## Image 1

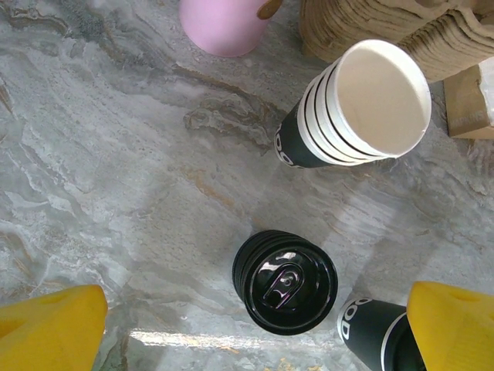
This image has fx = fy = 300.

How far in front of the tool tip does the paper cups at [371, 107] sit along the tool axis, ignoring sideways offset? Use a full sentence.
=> The approach depth from the fingertips to the paper cups at [371, 107] is about 0.224 m.
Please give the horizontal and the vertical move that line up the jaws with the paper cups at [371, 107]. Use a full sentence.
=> The planar move that aligns the end effector with the paper cups at [371, 107] is 0.111 m right and 0.015 m up.
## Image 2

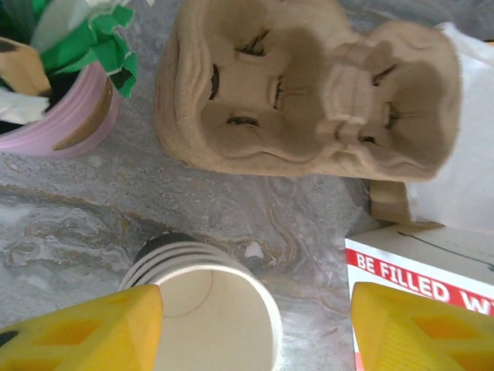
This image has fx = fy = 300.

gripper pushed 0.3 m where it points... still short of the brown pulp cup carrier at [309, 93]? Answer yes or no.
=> No.
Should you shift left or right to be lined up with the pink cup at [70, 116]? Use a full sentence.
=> With respect to the fingers, the pink cup at [70, 116] is located on the left.
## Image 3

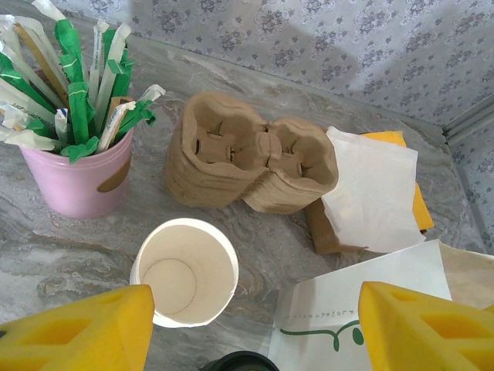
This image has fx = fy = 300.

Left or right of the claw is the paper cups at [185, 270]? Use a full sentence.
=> In the photo, the paper cups at [185, 270] are found to the left of the gripper.
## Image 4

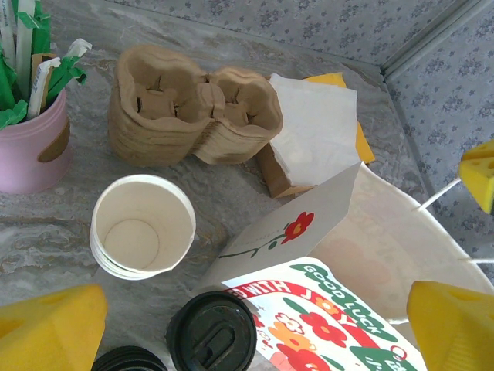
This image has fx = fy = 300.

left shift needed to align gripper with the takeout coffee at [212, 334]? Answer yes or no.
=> Yes.
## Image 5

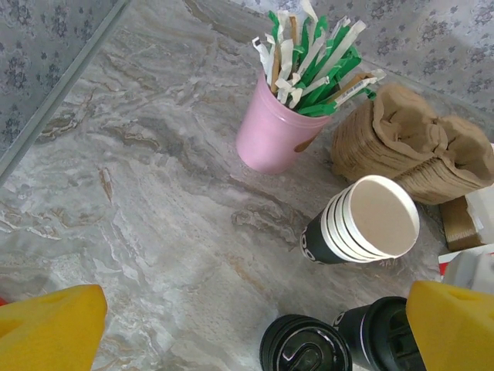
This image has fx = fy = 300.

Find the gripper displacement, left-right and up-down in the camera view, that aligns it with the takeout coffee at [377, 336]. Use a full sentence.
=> The horizontal and vertical correction to target the takeout coffee at [377, 336] is 0.129 m right and 0.204 m down.
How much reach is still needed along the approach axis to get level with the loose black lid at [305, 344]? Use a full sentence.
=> In the gripper's forward direction, the gap from the tips to the loose black lid at [305, 344] measures 0.163 m.
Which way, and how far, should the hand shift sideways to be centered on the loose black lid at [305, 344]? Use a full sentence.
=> Lining my fingers up with the loose black lid at [305, 344] takes a sideways move of 0.059 m right.
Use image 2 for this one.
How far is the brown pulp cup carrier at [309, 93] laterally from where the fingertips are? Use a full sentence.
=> For the fingers to line up with the brown pulp cup carrier at [309, 93], the hand should shift 0.034 m right.
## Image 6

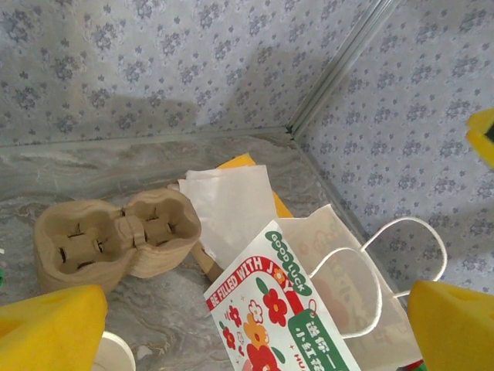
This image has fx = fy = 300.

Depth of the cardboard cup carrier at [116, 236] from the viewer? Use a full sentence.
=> The distance from the camera to the cardboard cup carrier at [116, 236] is 0.407 m.
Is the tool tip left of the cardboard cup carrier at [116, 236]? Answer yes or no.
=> No.
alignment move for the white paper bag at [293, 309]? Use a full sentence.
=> In the wrist camera view, aligning the jaws with the white paper bag at [293, 309] takes a move of 0.047 m right and 0.212 m down.
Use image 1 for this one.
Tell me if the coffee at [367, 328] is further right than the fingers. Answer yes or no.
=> Yes.
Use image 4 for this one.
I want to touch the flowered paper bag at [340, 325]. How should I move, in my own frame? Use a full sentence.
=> Expressed in the hand's own frame, the displacement to the flowered paper bag at [340, 325] is 0.070 m right, 0.135 m down and 0.104 m forward.
